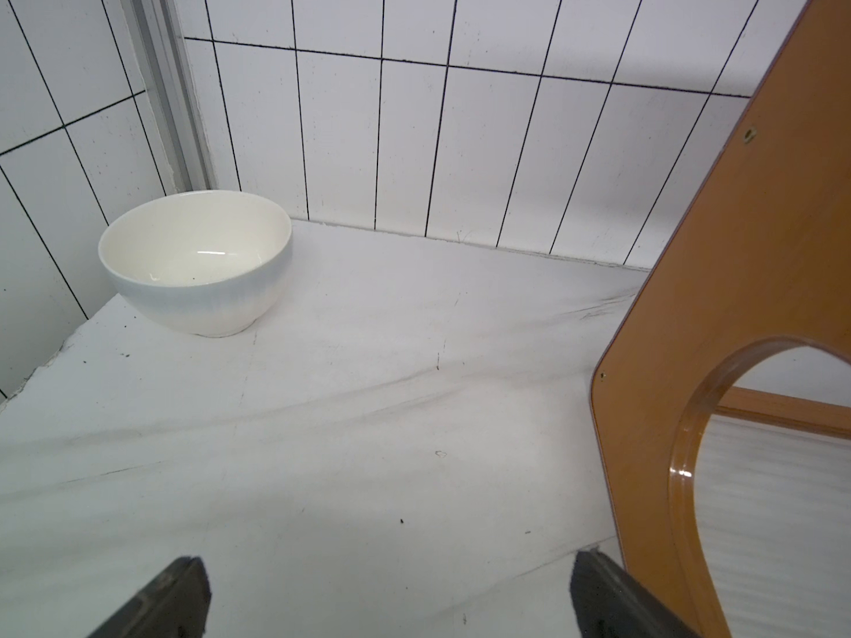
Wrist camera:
Please tell me how far I should go up or down in the gripper's frame to center on the white bowl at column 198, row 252. (in cm)
up: 0.9 centimetres
how far do I still have to push forward to be even with the white bowl
(A) 38.0 centimetres
(B) 26.1 centimetres
(B) 26.1 centimetres
quick check: the white bowl left or right of the tool tip
(A) left
(B) right
(A) left
